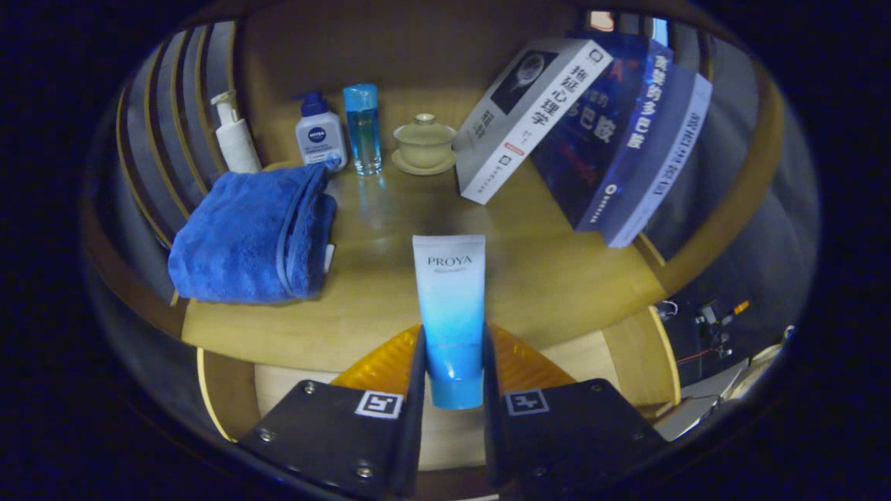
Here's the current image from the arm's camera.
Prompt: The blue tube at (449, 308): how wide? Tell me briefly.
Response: A grasp on the blue tube at (449, 308) requires a jaw opening of about 33 millimetres.

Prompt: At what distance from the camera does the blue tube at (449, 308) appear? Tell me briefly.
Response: Seen from the camera, the blue tube at (449, 308) lies at a depth of 123 millimetres.

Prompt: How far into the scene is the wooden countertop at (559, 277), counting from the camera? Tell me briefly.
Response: Along the camera's viewing axis, the wooden countertop at (559, 277) is 223 millimetres out.

